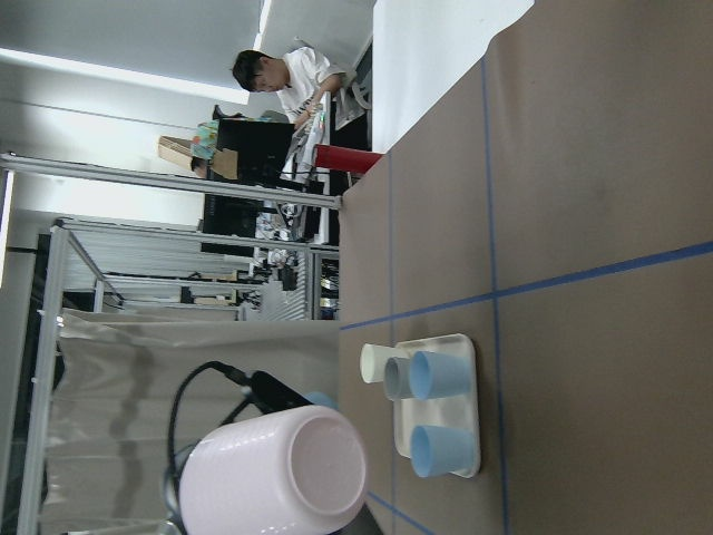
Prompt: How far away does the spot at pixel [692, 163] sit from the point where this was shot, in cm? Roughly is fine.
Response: 48 cm.

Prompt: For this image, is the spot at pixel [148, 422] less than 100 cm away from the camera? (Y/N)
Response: N

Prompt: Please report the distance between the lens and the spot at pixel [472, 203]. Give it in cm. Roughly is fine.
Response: Close to 85 cm.

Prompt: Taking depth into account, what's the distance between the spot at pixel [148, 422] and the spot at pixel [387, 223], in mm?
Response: It comes to 1224 mm.

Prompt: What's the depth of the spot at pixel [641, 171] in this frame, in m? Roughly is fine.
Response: Roughly 0.53 m.

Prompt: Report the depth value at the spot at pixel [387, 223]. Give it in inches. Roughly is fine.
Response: About 48 in.

